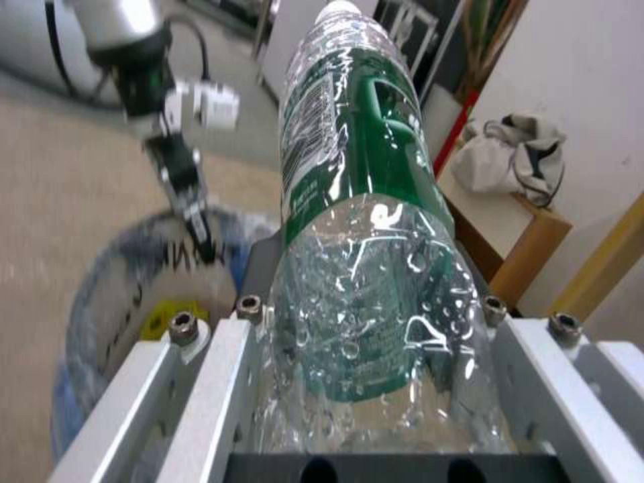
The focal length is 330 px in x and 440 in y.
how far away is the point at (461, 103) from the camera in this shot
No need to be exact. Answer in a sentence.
In camera coordinates, the point at (461, 103) has a depth of 2.2 m.
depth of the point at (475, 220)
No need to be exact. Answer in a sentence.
Along the camera's viewing axis, the point at (475, 220) is 1.2 m out.
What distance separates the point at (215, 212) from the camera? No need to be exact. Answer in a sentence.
From the viewpoint of this photo, the point at (215, 212) is 0.4 m away.
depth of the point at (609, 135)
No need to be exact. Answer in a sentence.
From the lens, the point at (609, 135) is about 1.3 m away.
